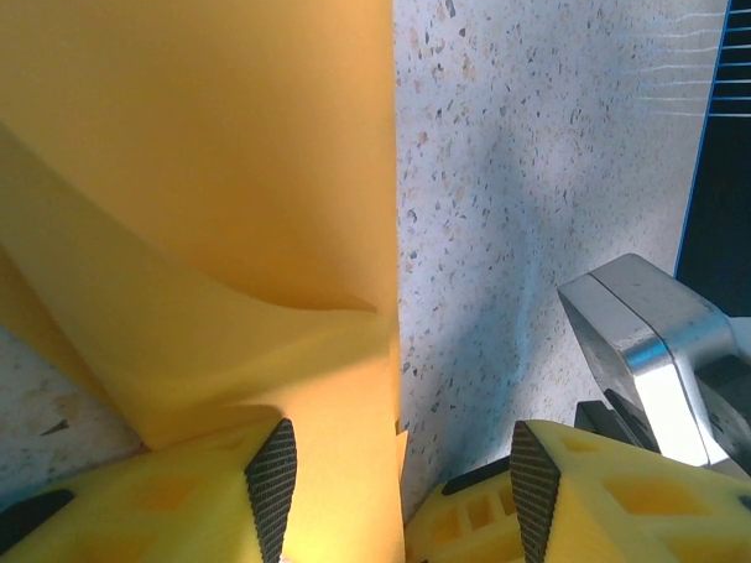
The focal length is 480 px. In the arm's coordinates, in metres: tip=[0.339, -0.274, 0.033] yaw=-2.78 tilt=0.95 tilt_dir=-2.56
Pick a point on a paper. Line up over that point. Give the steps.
Paper: at (198, 155)
Where the gripper would land: (334, 410)
Gap right in the picture ≈ -0.023 m
Gap up in the picture ≈ 0.055 m
Picture right, in the arm's axes = (cos(yaw), sin(yaw)) = (cos(-2.78), sin(-2.78)) = (-0.935, -0.354)
Picture up, in the arm's axes = (-sin(yaw), cos(yaw)) = (0.354, -0.935)
Move = gap right × picture right + gap up × picture up = -0.023 × (-0.935, -0.354) + 0.055 × (0.354, -0.935) = (0.041, -0.043) m
New position = tip + move = (0.339, -0.274) + (0.041, -0.043) = (0.380, -0.317) m
Distance to move = √(0.041² + (-0.043)²) = 0.059 m
Lined up to begin with (within 0.02 m)? 0.059 ≥ 0.02, so no
